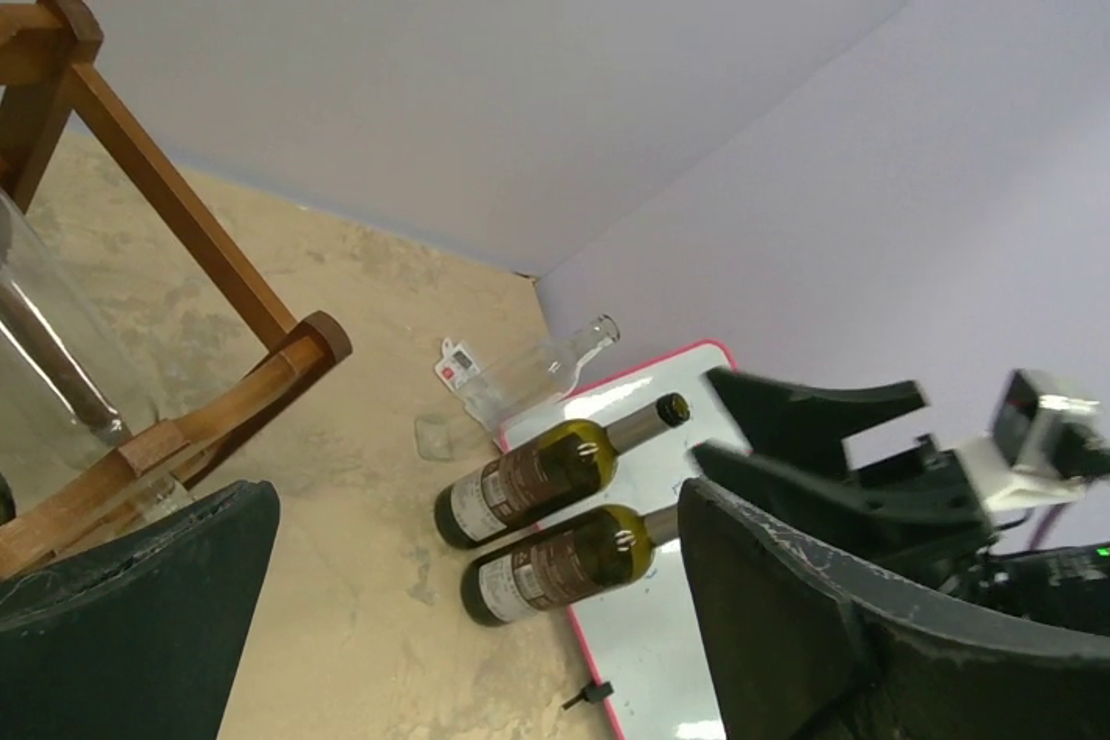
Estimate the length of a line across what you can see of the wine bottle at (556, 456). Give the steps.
Real size ~ 6.9 cm
Opposite edges: (544, 431), (578, 499)
Size in the image = sqrt((578 - 544)**2 + (499 - 431)**2) = 76 px
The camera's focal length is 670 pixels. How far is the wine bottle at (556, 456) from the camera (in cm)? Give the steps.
Distance = focal length * real size / size in the image = 670 * 6.9 / 76 = 60.8 cm
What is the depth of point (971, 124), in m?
0.723
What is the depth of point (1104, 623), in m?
0.306
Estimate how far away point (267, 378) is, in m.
0.331
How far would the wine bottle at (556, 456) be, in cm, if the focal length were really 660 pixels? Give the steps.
Distance = focal length * real size / size in the image = 660 * 6.9 / 76 = 59.9 cm
